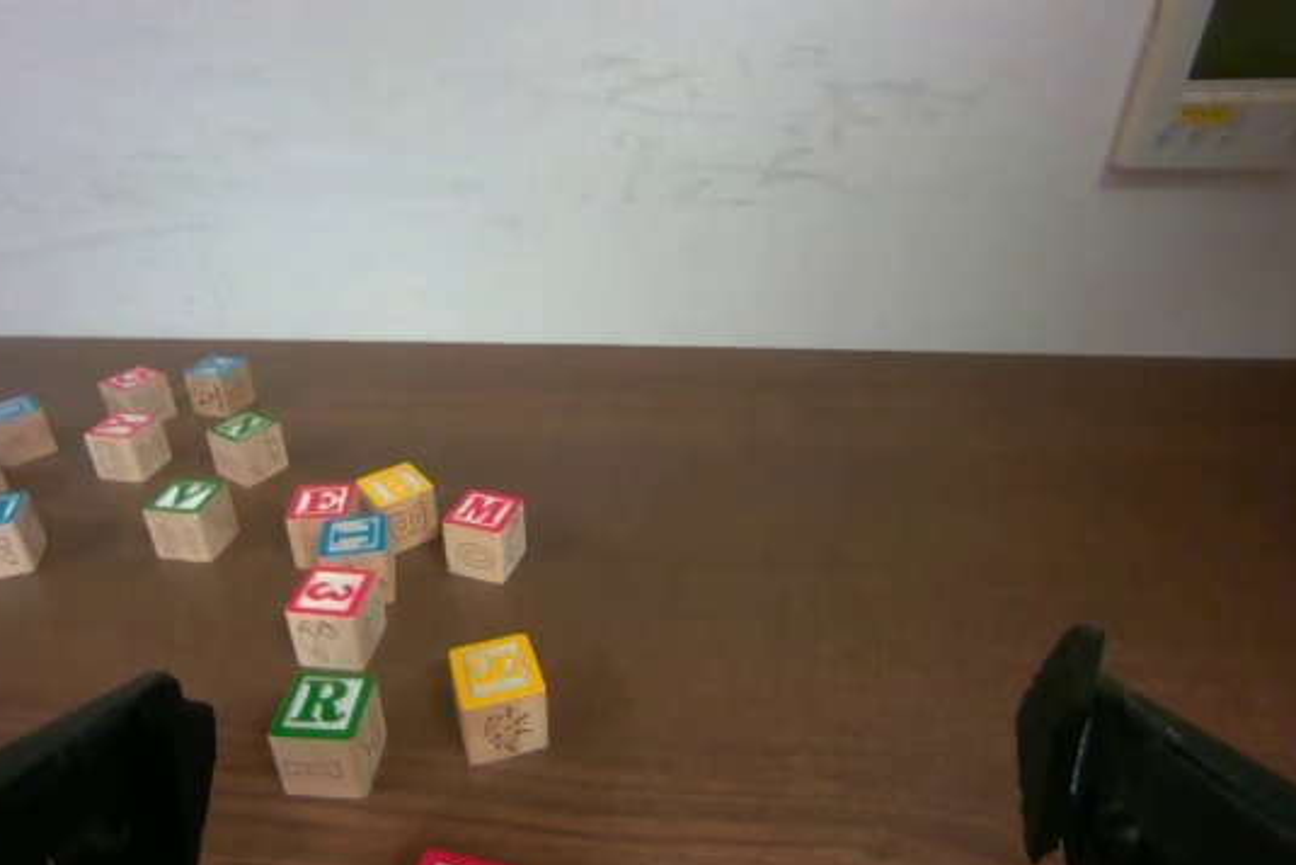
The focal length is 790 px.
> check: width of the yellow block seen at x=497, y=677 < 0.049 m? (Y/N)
Y
